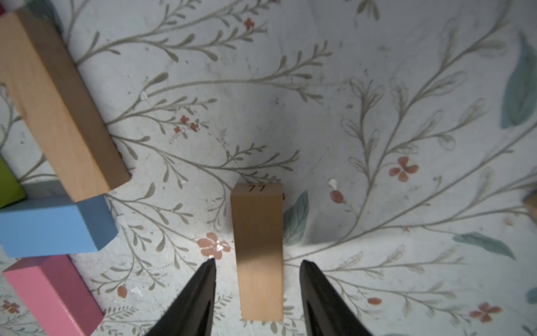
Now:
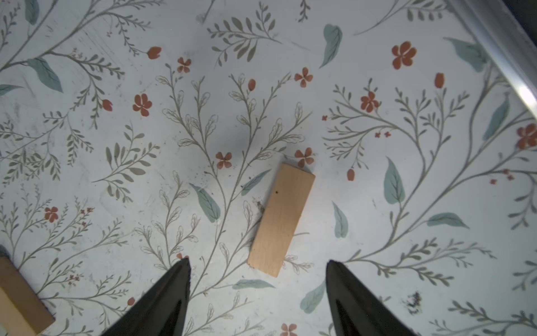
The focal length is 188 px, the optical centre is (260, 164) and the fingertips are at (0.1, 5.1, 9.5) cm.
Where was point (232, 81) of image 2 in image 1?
out of view
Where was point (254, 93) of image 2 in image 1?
out of view
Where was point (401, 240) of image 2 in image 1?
out of view
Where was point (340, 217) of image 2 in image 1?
out of view
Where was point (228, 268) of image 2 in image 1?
[470, 209]
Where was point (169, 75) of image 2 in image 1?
out of view
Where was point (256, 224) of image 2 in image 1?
out of view
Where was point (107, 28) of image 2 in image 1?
out of view
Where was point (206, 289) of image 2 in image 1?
[411, 226]
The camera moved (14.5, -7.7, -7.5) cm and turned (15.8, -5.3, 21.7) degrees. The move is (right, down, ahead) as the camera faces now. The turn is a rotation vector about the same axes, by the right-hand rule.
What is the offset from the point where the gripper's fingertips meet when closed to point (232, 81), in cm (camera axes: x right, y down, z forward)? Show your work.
In image 1: out of view, so can't triangulate
Estimated depth ≈ 14.5 cm
Right of the camera ≈ -2.2 cm
Down from the camera ≈ -5.9 cm
Offset = (right, down, depth) - fingertips = (-2.2, -5.9, 14.5) - (0.1, 5.1, 9.5) = (-2.3, -11.0, 5.0) cm
Would the fingertips close on that exact spot? no
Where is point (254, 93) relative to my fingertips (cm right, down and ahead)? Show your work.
In image 1: out of view, so can't triangulate
Estimated depth ≈ 14.4 cm
Right of the camera ≈ -0.5 cm
Down from the camera ≈ -5.1 cm
Offset = (right, down, depth) - fingertips = (-0.5, -5.1, 14.4) - (0.1, 5.1, 9.5) = (-0.6, -10.2, 4.9) cm
Would the fingertips close on that exact spot? no
